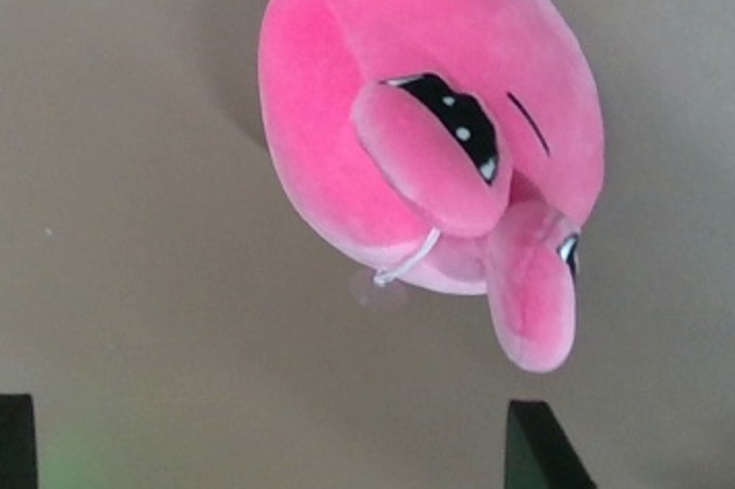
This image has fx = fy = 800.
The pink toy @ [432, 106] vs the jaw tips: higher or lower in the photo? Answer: higher
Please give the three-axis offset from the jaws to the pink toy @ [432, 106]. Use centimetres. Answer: 5 cm right / 7 cm up / 11 cm forward
